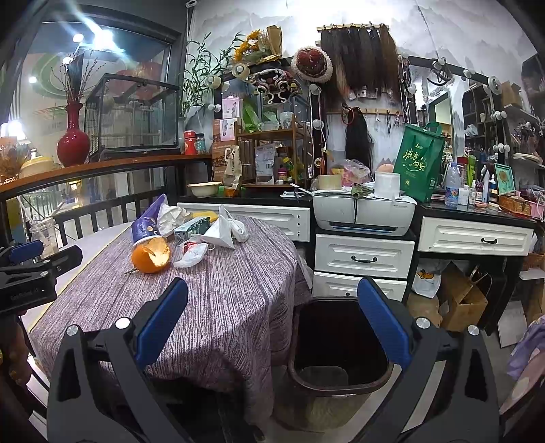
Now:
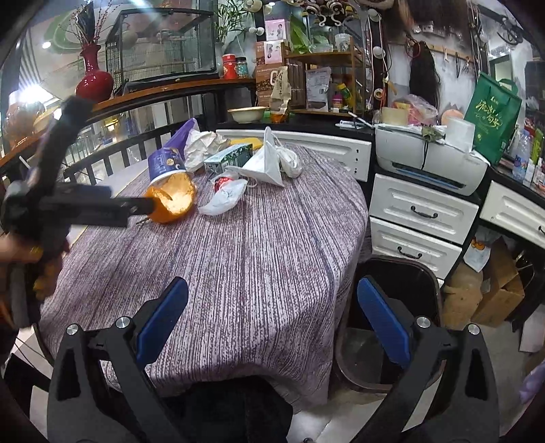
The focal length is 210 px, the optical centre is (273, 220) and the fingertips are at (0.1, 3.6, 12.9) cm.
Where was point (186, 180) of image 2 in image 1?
[163, 243]
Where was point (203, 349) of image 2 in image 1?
[186, 340]
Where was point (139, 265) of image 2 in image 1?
[133, 299]
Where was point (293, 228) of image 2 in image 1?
[241, 274]
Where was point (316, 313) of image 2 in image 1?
[256, 320]
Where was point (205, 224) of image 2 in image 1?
[179, 274]
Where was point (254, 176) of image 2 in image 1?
[213, 241]
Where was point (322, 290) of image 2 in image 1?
[260, 305]
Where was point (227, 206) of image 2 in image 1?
[195, 260]
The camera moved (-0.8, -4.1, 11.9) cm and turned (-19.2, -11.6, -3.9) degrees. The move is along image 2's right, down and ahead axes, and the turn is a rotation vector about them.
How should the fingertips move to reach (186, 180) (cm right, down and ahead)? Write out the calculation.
Same point in image 1: (163, 243)
Lens distortion: too large to triangulate
Depth by eye ~ 29.5 cm
Right of the camera ~ -13.3 cm
Down from the camera ~ -6.1 cm
Offset = (right, down, depth) - fingertips = (-13.3, -6.1, 29.5) - (0.1, 3.6, 12.9) = (-13.4, -9.7, 16.6) cm
Would the fingertips close on that exact spot? no
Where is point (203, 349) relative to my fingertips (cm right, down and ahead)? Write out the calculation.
Same point in image 1: (186, 340)
Lens distortion: large, but it mostly cancels out here
With the camera's turn undone = (186, 340) rotated by (19.2, 11.6, 3.9) degrees = (235, 251)
Disparity in y = 251 - 349 = -98 px
Pixels from centre = 251 - 220 = 31 px
Depth = (focal length * move down - pixels from centre * move ahead) / disparity = (210 * (-4.1) - 31 * 11.9) / (-98) = (-861 - 368.9) / (-98) = -1229.9 / (-98) = 12.6 cm
Right of the camera ~ -5.1 cm
Down from the camera ~ 9.4 cm
Offset = (right, down, depth) - fingertips = (-5.1, 9.4, 12.6) - (0.1, 3.6, 12.9) = (-5.2, 5.8, -0.3) cm
Would the fingertips close on that exact spot? no
